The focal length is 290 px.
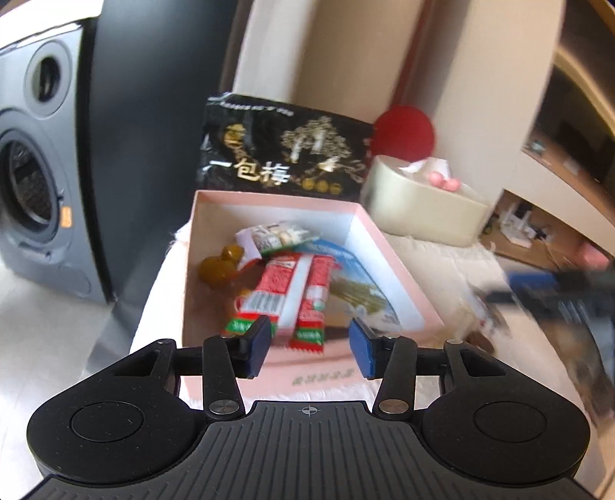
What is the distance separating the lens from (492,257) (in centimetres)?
49.1

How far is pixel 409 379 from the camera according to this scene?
0.234ft

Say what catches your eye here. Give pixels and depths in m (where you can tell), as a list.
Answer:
- grey washing machine [34,184]
- cream tissue box [423,207]: 0.424 m
- white fluffy cloth [441,265]: 0.420 m
- red disc [405,132]: 0.686 m
- tall black panel [153,127]: 0.461 m

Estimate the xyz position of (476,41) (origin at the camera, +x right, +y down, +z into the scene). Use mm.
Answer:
(589, -745, 671)

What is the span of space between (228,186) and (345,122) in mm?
183

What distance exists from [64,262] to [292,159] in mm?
779

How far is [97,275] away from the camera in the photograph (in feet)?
2.20

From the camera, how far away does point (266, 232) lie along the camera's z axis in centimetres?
27.8

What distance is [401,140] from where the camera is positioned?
2.284ft

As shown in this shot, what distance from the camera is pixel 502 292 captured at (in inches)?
15.99

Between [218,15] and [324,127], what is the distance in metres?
0.27

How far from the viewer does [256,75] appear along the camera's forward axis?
1.260ft

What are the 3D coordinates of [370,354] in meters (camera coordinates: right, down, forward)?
(0.023, 0.038, 0.103)

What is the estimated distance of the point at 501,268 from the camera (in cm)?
47.2

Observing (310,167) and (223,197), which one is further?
(310,167)

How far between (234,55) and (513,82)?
1024mm

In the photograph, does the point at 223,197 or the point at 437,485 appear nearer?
the point at 437,485
